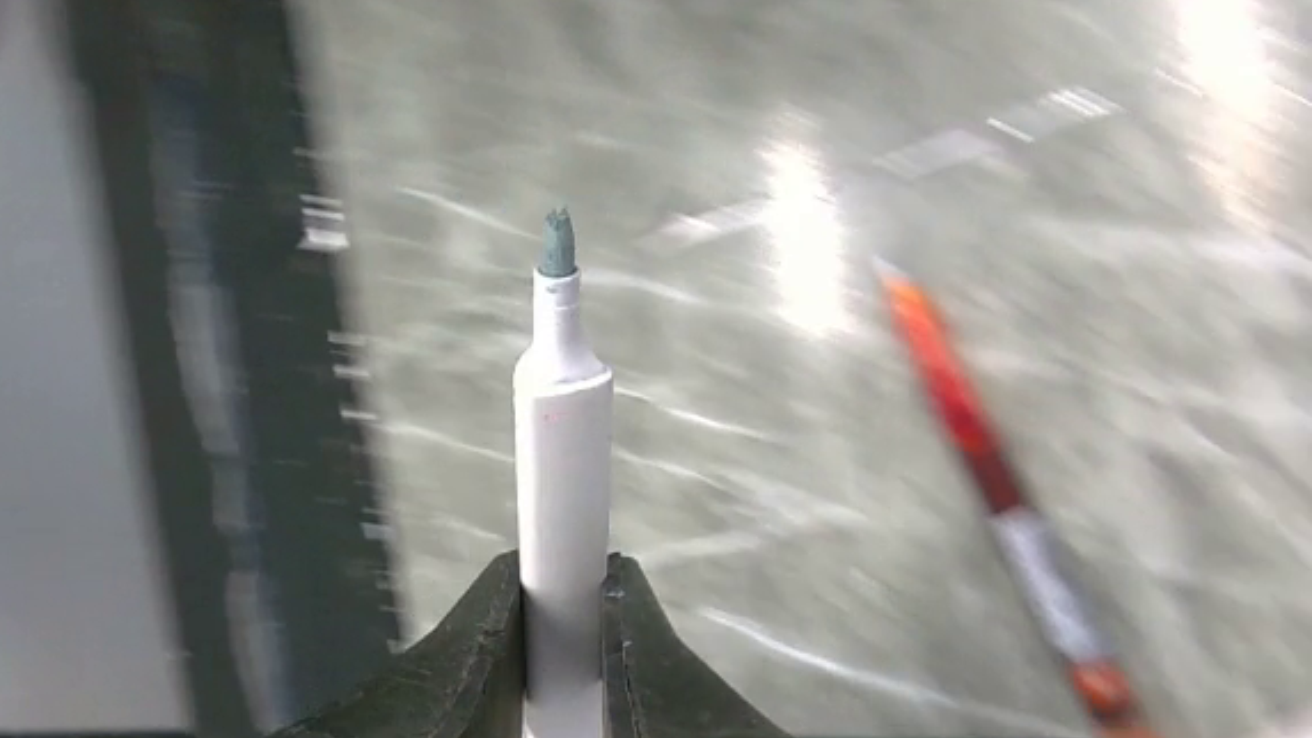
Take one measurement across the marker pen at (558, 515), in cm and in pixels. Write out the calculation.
Physical span ≈ 1.2 cm
Edge pixels: (518, 515), (607, 515)
Apparent span = 607 - 518 = 89 px
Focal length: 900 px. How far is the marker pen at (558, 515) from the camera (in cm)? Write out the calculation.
Depth = focal length · physical span / apparent span = 900 · 1.2 / 89 = 12.1 cm
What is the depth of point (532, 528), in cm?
12.2
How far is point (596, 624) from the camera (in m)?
0.130
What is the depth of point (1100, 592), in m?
0.188
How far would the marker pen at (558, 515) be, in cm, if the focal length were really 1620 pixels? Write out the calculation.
Depth = focal length · physical span / apparent span = 1620 · 1.2 / 89 = 21.8 cm
